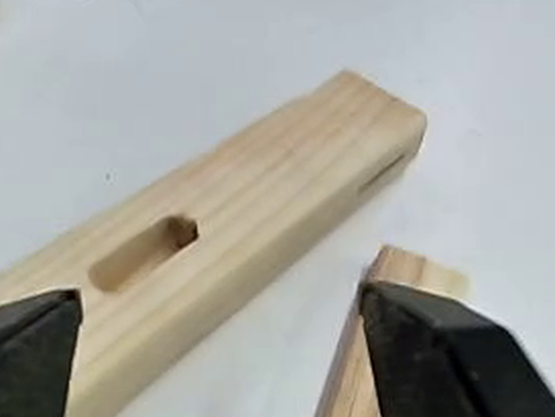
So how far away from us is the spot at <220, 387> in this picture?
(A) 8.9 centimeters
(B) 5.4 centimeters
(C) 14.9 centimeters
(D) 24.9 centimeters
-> C
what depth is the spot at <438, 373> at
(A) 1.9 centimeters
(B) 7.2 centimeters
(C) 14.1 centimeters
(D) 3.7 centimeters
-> B
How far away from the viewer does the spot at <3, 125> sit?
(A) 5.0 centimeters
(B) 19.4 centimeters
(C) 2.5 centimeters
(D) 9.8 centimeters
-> B
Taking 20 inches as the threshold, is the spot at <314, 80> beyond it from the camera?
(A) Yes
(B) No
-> B
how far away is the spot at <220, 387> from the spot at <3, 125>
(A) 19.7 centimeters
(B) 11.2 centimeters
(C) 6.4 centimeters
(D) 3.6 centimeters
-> B
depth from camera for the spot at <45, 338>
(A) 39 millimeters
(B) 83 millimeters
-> B
